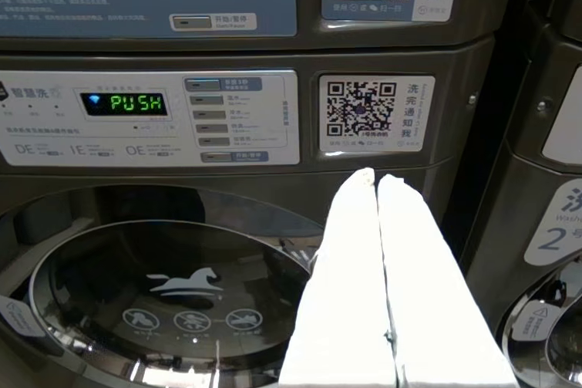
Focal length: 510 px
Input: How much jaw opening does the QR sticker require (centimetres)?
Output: 10.2 centimeters
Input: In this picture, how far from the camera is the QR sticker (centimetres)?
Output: 46.6 centimeters
